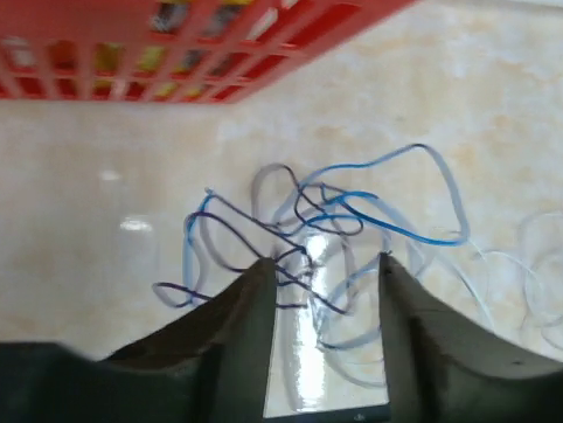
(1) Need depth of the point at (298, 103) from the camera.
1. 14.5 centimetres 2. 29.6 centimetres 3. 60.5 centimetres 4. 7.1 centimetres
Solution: 2
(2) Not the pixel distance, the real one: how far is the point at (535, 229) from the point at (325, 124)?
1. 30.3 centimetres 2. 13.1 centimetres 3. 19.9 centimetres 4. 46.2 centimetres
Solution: 3
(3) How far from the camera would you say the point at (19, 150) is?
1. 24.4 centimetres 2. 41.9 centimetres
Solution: 1
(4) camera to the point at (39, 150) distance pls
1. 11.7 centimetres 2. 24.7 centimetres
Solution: 2
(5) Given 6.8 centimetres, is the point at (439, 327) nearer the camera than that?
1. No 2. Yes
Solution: 1
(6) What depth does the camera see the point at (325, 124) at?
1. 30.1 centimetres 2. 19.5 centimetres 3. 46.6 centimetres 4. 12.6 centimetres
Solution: 1
